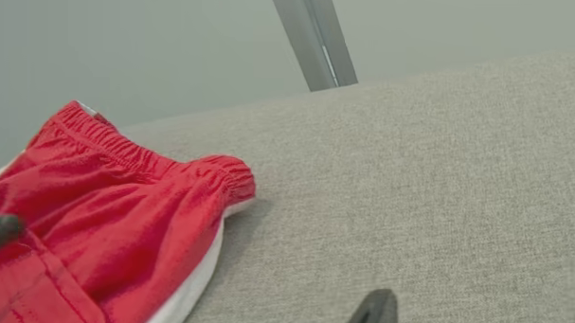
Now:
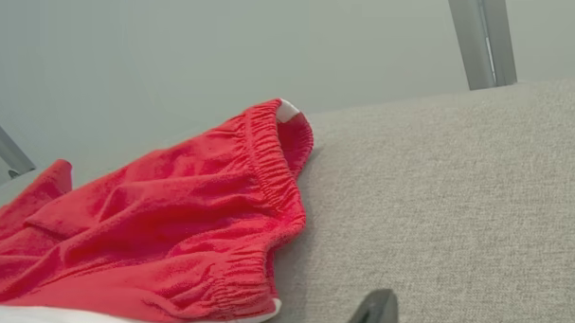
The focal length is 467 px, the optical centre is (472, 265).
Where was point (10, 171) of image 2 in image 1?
out of view
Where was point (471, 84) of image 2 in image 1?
[313, 91]
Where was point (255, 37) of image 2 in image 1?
[71, 51]
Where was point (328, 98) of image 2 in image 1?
[163, 112]
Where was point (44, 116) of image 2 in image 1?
out of view
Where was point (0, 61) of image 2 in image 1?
out of view
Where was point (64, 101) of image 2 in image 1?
out of view
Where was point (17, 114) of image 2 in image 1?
out of view
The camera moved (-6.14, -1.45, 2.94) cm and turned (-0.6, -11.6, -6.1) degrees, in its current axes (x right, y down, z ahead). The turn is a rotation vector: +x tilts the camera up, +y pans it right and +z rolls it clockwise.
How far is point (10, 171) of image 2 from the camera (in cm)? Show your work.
Same point in image 1: out of view, so can't triangulate
Depth by eye ≈ 95.1 cm
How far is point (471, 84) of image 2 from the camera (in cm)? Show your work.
Same point in image 1: (313, 91)
Lens distortion: small
With the camera's turn undone = (313, 91) rotated by (0.6, 11.6, 6.1) degrees = (431, 82)
Shift in x = 431 - 471 = -40 px
Pixels from centre = 431 - 472 = -41 px
Depth = (focal length × move right - pixels from centre × move ahead) / shift = (467 × (-6.14) - (-41) × 2.94) / (-40) = (-2867.38 - (-120.54)) / (-40) = -2746.84 / (-40) = 68.7 cm
